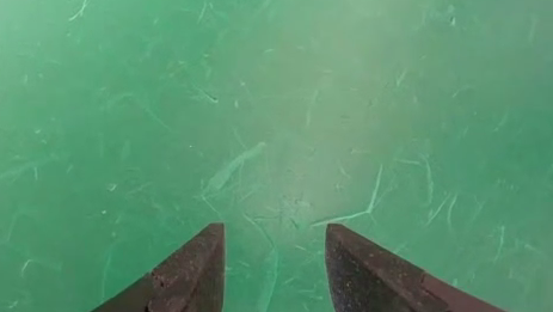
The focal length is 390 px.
true distance pixel <516, 23> to pixel <534, 212>:
0.11 m
pixel <534, 212> behind pixel <91, 43> (depth):
0.03 m
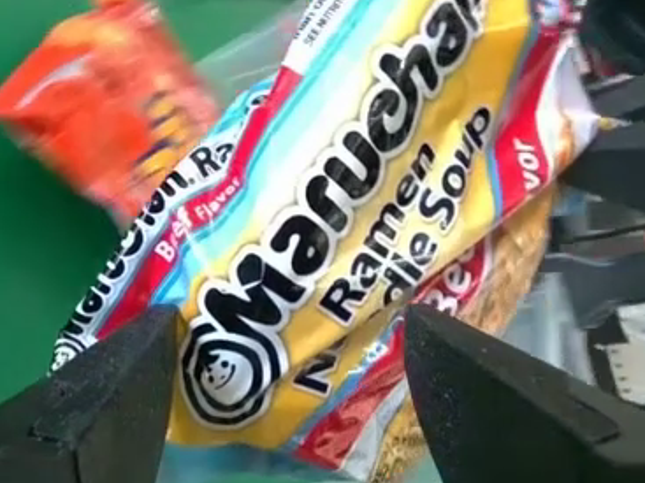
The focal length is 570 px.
true distance pixel <478, 336> to pixel <429, 76>:
0.05 m
pixel <478, 336> behind pixel <43, 431> (depth):
0.04 m
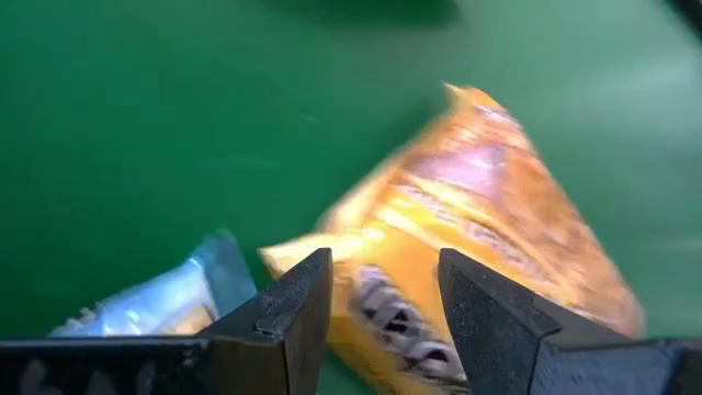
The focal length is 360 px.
true distance pixel <418, 59> to pixel <111, 238>:
0.14 m
pixel <592, 117> behind pixel <111, 238> (depth):
0.13 m
